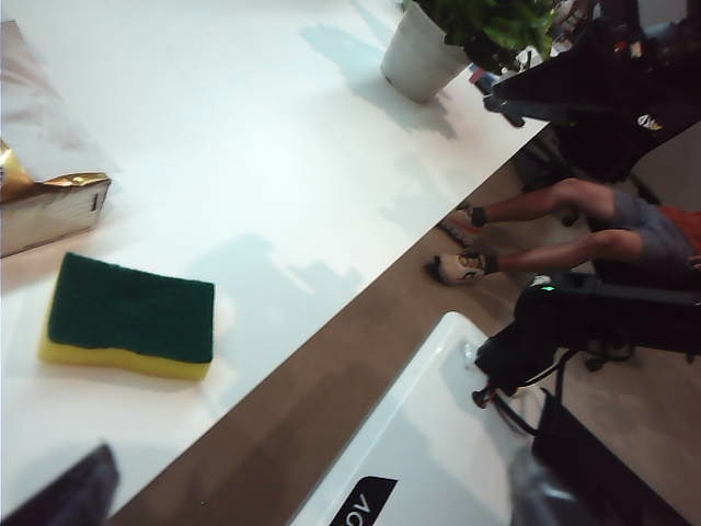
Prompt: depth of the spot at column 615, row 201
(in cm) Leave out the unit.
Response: 217.2

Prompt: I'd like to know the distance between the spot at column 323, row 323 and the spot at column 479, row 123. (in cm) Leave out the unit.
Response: 78.4

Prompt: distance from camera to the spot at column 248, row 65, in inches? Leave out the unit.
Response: 26.4

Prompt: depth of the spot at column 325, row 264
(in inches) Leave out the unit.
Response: 20.4

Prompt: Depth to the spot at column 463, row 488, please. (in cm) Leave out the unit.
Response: 44.2

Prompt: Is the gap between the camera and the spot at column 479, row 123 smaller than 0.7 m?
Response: no

